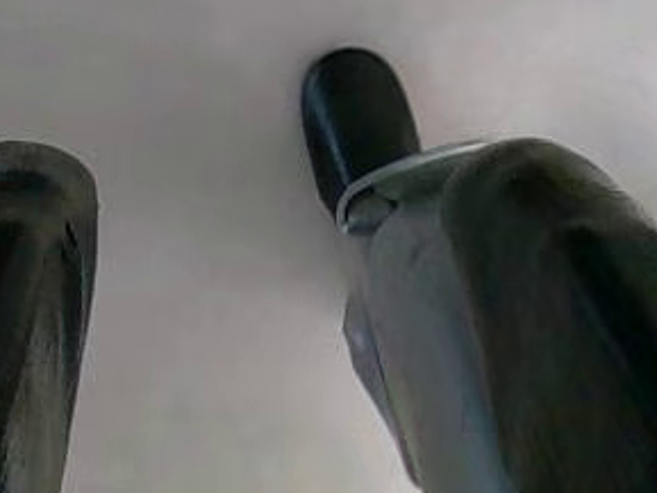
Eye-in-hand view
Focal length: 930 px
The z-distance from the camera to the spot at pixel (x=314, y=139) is 61 cm.
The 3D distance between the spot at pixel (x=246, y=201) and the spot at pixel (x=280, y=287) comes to 6 cm.
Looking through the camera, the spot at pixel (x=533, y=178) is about 9 cm away.
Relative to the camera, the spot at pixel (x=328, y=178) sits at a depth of 61 cm.
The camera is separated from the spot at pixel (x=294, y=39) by 61 cm.
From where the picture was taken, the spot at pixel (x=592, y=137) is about 63 cm away.
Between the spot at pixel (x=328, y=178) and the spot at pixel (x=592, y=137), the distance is 18 cm.
